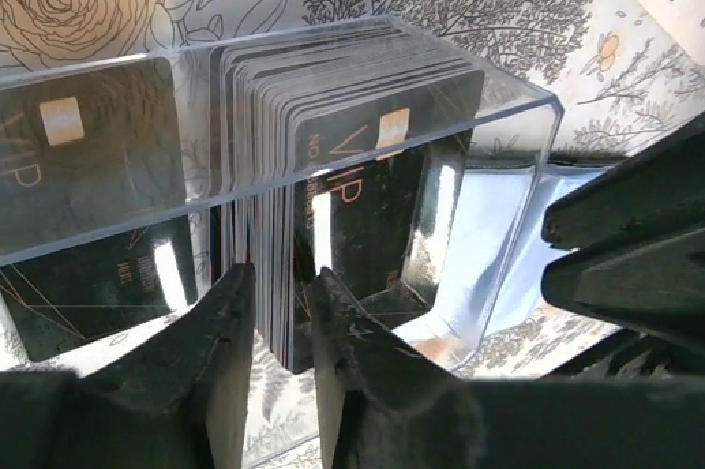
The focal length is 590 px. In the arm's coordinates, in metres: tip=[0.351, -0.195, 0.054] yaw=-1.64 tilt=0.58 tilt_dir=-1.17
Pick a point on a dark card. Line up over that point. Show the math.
Dark card: at (63, 147)
Spot straight below the gripper: (277, 273)
Offset right in the picture ~ -0.039 m
Offset up in the picture ~ 0.030 m
Picture right, in the arm's axes = (cos(yaw), sin(yaw)) = (cos(-1.64), sin(-1.64)) = (-0.069, -0.998)
Picture up, in the arm's axes = (-sin(yaw), cos(yaw)) = (0.998, -0.069)
Move = offset right * picture right + offset up * picture up = -0.039 * (-0.069, -0.998) + 0.030 * (0.998, -0.069) = (0.033, 0.037) m
Goal = tip + move = (0.351, -0.195) + (0.033, 0.037) = (0.384, -0.158) m
Distance to move = sqrt(0.033**2 + 0.037**2) = 0.050 m
Lined up before moving (within 0.02 m)? 0.050 >= 0.02, so no
